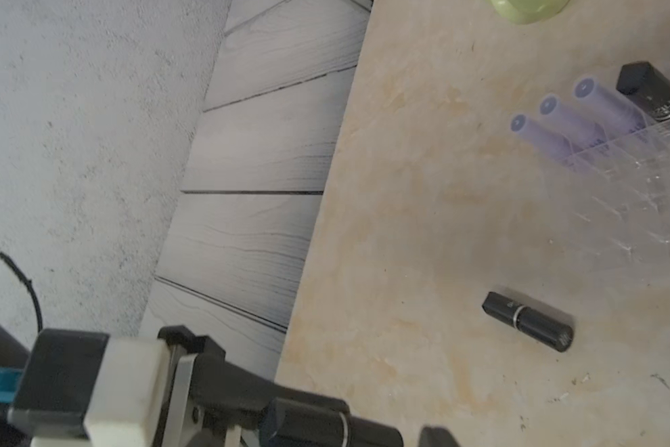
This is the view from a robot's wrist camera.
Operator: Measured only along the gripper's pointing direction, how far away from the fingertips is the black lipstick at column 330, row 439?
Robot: 7.6 centimetres
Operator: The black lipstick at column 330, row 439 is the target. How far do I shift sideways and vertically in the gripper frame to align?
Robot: right by 0.5 centimetres, down by 10.6 centimetres
